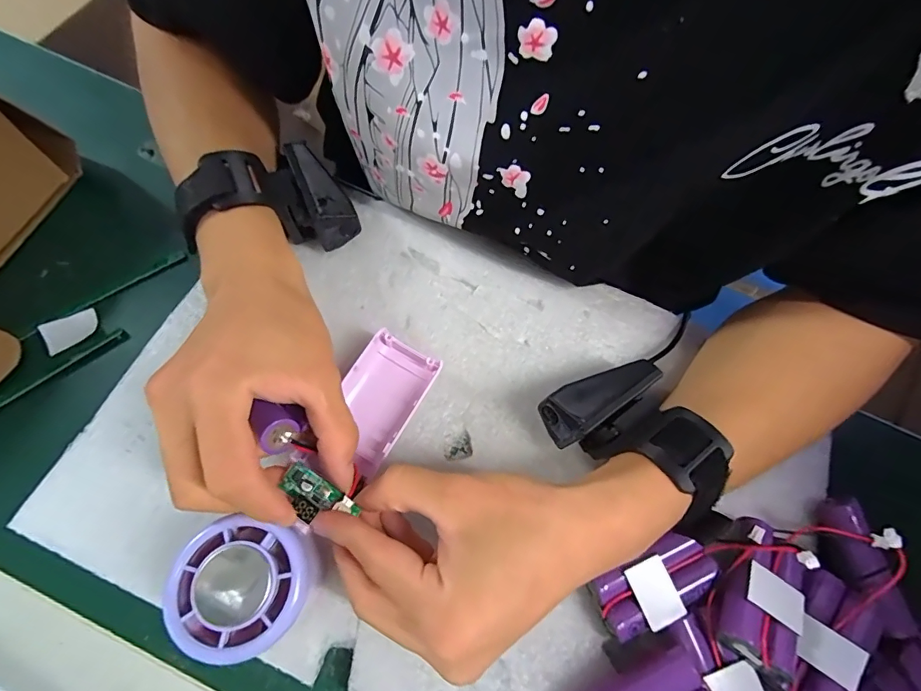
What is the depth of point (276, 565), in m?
0.21
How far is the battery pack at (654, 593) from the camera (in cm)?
23.5
